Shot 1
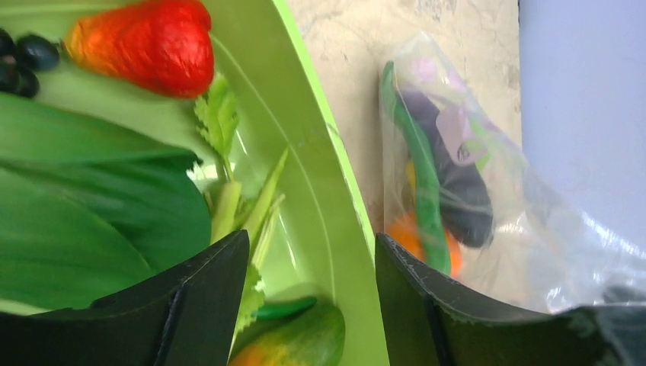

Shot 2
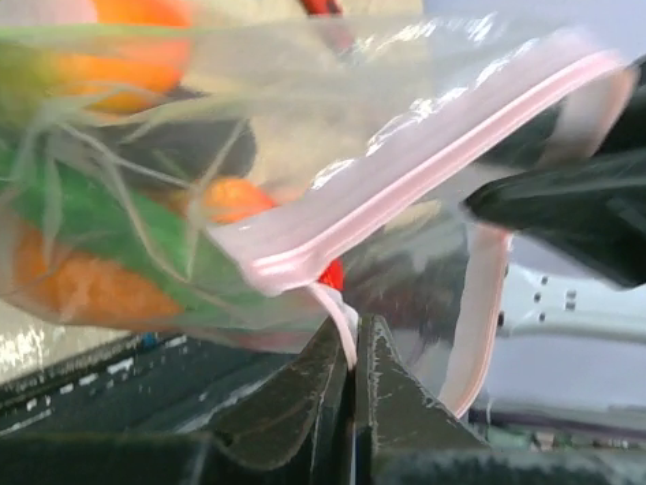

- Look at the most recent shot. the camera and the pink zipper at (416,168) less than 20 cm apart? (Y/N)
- Y.
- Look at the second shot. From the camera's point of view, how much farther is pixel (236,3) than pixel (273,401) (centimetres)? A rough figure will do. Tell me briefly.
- Pixel (236,3) is farther by 39 cm.
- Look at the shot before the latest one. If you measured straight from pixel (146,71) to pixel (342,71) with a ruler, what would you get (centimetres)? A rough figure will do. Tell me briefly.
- Approximately 19 cm.
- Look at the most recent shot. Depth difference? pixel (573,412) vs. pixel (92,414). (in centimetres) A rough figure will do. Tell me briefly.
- Just about 43 cm.
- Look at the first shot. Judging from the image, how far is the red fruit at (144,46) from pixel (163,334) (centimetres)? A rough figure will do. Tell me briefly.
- I get 16 cm.
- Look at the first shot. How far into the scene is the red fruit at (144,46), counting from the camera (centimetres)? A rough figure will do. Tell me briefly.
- That's 17 cm.
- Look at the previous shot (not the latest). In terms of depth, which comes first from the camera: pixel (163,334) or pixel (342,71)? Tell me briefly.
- It's pixel (163,334).
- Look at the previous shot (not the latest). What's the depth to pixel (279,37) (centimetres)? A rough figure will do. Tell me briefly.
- 19 cm or so.
